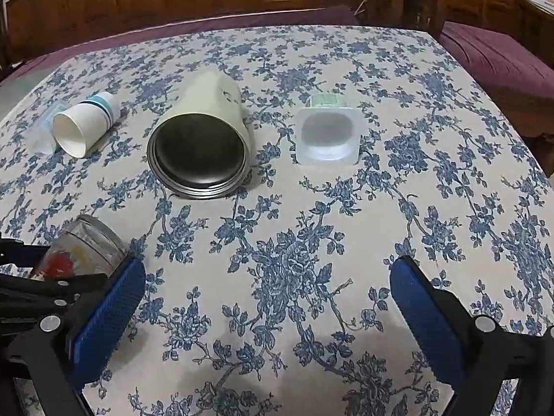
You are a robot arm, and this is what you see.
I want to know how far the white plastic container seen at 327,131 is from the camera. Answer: 28.5 centimeters
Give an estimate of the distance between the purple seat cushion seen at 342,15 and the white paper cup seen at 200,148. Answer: 100.8 centimeters
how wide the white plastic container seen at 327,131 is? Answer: 6.6 centimeters
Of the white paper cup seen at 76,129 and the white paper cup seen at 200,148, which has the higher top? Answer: The white paper cup seen at 200,148
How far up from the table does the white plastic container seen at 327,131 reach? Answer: 5.9 centimeters
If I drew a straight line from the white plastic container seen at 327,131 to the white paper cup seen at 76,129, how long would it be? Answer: 31.1 centimeters
